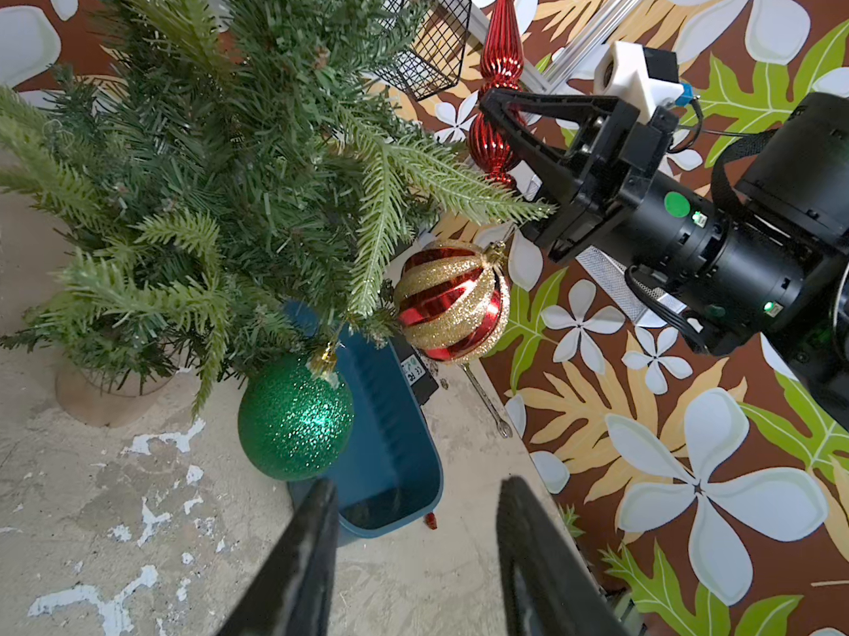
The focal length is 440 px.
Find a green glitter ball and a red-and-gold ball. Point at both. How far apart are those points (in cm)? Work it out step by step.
Green glitter ball: at (315, 421), depth ≈ 21.4 cm
Red-and-gold ball: at (454, 285), depth ≈ 23.7 cm
Gap across the image ≈ 9.2 cm
Depth gap = 23.7 - 21.4 = 2.3 cm
Distance = sqrt(gap across the image^2 + depth gap^2) = sqrt(9.2^2 + 2.3^2) = 9.5 cm
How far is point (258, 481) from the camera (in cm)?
41.0
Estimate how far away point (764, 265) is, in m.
0.238
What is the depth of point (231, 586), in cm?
34.6
